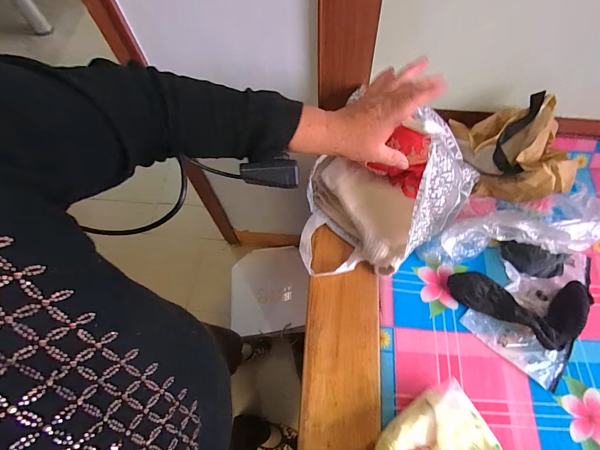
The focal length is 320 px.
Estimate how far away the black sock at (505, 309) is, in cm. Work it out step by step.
Opposite edges: (446, 286), (592, 301)
Physical span ~ 27.6 cm
Apparent span = sqrt((592 - 446)**2 + (301 - 286)**2) = 147 px
Depth = focal length * physical span / apparent span = 320 * 27.6 / 147 = 60.1 cm
